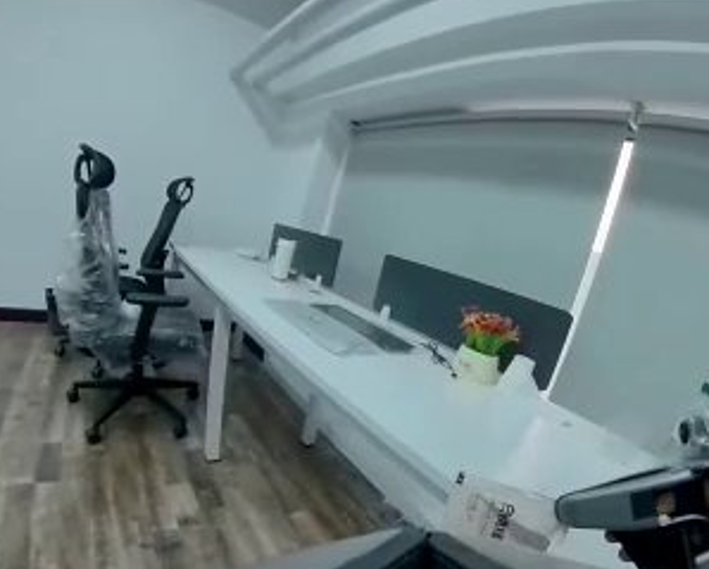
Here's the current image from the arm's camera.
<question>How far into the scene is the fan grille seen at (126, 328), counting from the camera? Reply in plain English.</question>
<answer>No fan grille in view, so I can't say.</answer>
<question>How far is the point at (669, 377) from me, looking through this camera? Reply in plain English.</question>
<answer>The point at (669, 377) sits about 0.799 meters away.</answer>
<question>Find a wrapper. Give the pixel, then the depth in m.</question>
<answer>(500, 517), 0.218 meters</answer>
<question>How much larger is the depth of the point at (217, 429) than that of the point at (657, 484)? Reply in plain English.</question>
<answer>Close to 1.243 meters.</answer>
